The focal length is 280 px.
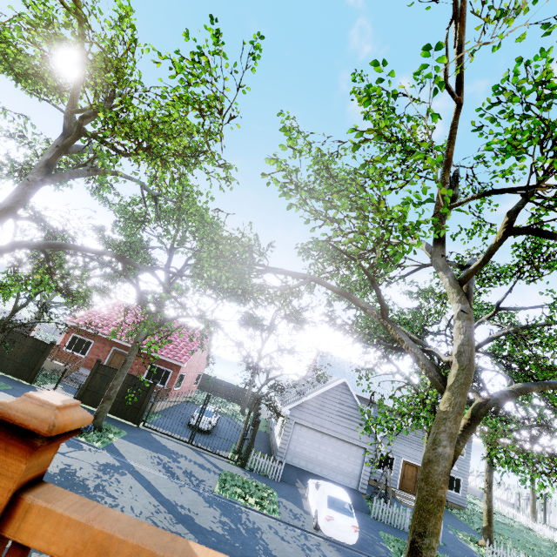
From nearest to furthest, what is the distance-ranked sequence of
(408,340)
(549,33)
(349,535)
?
(549,33)
(408,340)
(349,535)

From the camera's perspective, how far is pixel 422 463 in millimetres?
5109

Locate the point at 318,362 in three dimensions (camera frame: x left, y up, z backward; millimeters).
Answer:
(-4255, -9023, -29922)

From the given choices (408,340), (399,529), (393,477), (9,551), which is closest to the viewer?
(9,551)

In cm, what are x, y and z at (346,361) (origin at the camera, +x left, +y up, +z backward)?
(-791, -962, -3225)

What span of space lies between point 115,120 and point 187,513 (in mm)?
12766

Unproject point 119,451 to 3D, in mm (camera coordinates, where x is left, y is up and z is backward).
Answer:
(7263, -7899, -12734)

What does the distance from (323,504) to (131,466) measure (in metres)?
8.46

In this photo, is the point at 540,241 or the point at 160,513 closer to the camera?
the point at 160,513

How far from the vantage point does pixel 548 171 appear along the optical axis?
17.6 ft

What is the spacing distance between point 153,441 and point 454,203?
17.4 meters

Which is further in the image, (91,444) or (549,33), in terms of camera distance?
(91,444)

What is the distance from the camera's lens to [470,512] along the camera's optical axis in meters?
24.8

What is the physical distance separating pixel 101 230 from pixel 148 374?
1332cm

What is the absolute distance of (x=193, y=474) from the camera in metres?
13.0

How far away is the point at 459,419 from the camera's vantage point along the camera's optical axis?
5152 mm

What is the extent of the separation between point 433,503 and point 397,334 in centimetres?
315

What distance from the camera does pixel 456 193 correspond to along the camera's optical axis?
7.82 metres

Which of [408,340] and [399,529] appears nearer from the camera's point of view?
[408,340]

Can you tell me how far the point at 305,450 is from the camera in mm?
18125

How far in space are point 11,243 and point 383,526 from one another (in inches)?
809

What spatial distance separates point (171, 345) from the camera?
24078 millimetres

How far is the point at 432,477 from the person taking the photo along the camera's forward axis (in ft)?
15.9
